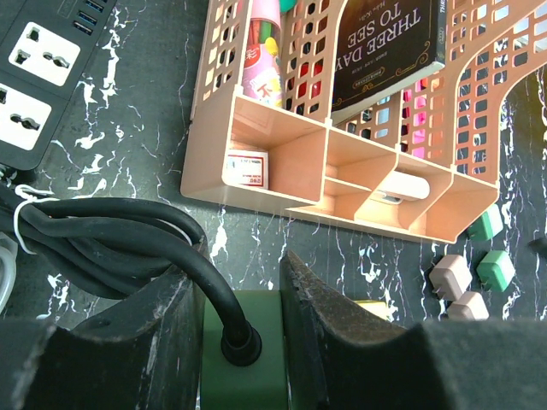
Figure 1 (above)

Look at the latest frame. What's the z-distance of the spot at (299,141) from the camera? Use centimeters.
31.7 cm
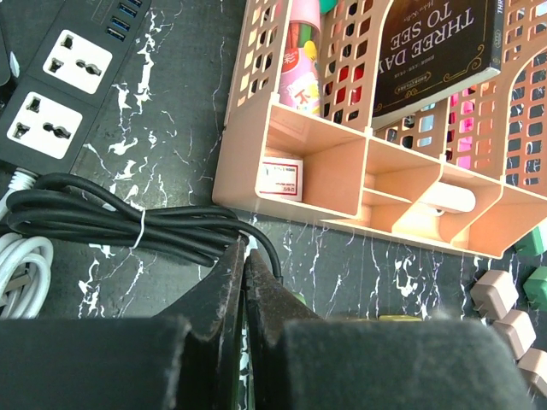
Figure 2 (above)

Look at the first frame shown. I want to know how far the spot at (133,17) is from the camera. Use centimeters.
30.5 cm
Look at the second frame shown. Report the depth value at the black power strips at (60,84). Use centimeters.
22.8 cm
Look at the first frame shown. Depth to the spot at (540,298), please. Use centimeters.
62.3 cm
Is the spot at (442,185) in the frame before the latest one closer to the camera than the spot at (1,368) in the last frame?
no
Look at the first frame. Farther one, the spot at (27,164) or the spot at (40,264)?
the spot at (40,264)
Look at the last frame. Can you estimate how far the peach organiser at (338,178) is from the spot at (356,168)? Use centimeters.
2.2 cm
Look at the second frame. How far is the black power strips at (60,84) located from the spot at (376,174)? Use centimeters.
28.5 cm
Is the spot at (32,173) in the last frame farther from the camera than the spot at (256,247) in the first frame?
no
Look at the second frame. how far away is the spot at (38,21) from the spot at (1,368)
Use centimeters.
30.9 cm
